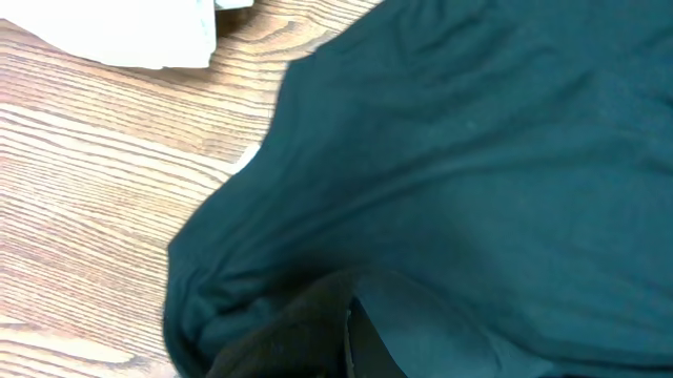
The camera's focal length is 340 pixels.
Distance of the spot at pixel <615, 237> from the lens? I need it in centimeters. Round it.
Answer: 25
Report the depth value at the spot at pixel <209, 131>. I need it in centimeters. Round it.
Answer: 27
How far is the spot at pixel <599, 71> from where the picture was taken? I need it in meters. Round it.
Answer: 0.25
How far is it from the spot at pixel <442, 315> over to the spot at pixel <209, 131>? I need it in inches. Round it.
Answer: 9
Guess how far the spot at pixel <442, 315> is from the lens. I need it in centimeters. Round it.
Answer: 24
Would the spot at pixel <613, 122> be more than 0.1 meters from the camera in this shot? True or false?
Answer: True.
